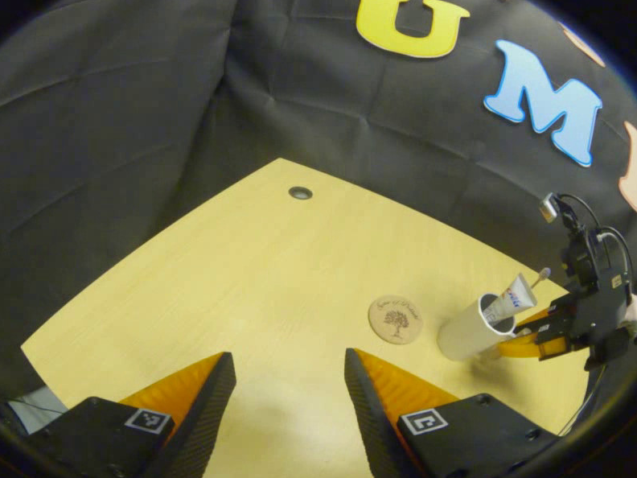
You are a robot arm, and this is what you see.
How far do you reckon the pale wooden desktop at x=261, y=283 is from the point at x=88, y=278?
Approximately 0.70m.

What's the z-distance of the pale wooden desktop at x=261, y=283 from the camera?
Approximately 0.40m.

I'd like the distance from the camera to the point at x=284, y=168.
Approximately 0.72m.

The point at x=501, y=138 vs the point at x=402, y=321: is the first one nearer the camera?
Nope.

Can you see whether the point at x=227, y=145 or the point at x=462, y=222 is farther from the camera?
The point at x=227, y=145.

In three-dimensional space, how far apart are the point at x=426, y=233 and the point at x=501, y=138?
Approximately 0.38m.

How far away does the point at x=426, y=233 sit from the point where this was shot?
Approximately 0.62m.

